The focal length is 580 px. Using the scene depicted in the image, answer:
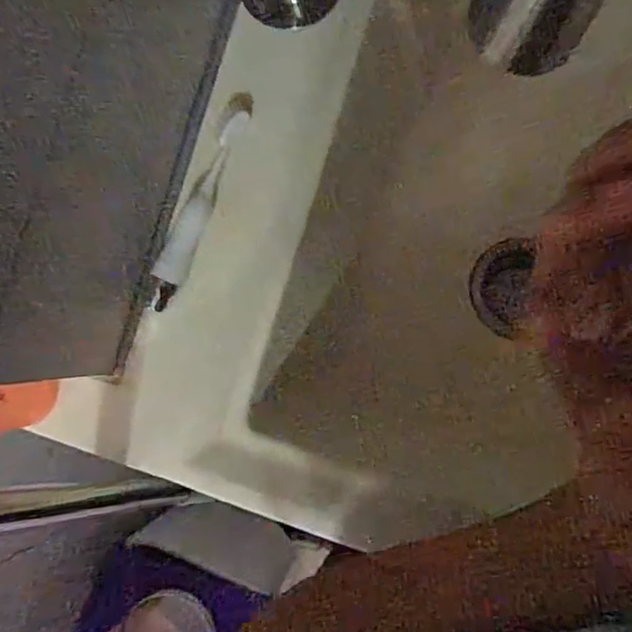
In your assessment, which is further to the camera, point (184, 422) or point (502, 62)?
point (184, 422)

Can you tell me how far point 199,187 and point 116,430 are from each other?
0.653 ft

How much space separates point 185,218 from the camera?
0.45m

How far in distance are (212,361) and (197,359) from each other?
0.038 feet

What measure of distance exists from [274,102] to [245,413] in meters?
0.25

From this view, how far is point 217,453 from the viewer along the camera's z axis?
45.7 cm

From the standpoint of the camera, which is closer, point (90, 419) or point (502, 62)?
point (502, 62)

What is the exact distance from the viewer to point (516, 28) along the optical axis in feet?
0.79

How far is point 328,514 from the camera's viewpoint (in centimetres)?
44.6

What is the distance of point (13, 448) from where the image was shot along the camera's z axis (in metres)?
0.62

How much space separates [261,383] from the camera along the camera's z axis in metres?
0.47

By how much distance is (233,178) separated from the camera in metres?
0.46

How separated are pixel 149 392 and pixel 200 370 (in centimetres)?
4.2

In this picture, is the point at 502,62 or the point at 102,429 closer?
the point at 502,62

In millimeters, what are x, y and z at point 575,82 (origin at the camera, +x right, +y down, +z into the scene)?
(232, -208, 503)

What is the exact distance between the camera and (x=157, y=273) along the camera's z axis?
0.44m

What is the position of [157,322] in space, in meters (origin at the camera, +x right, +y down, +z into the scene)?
(-0.122, 0.005, 0.455)

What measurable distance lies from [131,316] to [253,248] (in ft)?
0.36

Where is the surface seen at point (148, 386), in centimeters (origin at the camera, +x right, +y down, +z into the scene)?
(-13.0, 5.5, 45.8)

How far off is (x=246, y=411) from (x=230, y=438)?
24 millimetres

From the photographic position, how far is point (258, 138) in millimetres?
455
